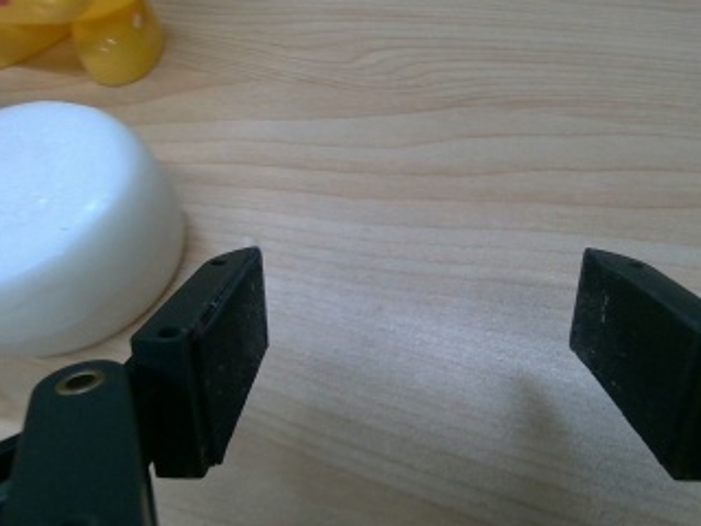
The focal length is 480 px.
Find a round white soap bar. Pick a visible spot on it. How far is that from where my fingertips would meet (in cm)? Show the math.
Where the fingertips would meet: at (418, 290), depth ≈ 11.2 cm
Round white soap bar: at (51, 226), depth ≈ 10.5 cm
Forward = object depth − fingertip depth = 10.5 − 11.2 = -0.7 cm
Right of the fingertips ≈ -8.2 cm
Down from the fingertips ≈ -1.5 cm
Total distance = √(forward² + right² + down²) = √((-0.7)² + (-8.2)² + (-1.5)²) = 8.4 cm
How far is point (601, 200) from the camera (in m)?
0.15
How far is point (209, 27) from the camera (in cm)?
20.6
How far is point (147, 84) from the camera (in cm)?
18.7
